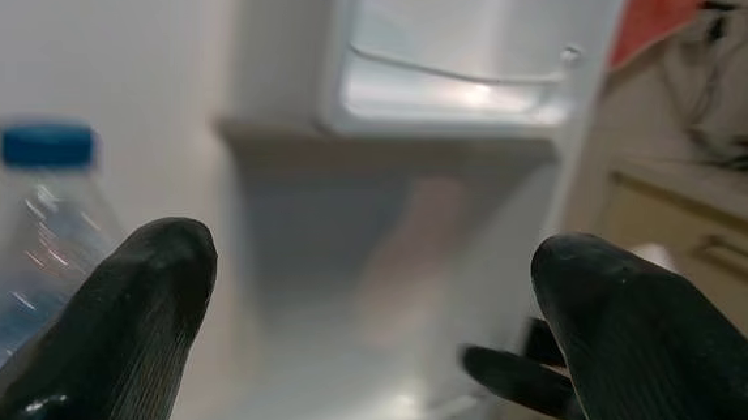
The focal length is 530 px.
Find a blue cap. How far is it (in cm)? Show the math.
Pixel: (30, 144)
Edge pixels: (46, 121), (46, 167)
Span in pixels = 167 - 121 = 46 px
True span ≈ 1.6 cm
Distance from the camera = focal length × true span / span in pixels = 530 × 1.6 / 46 = 18.4 cm
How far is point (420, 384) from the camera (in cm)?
38.1
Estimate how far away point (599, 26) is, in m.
0.286
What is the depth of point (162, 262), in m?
0.079
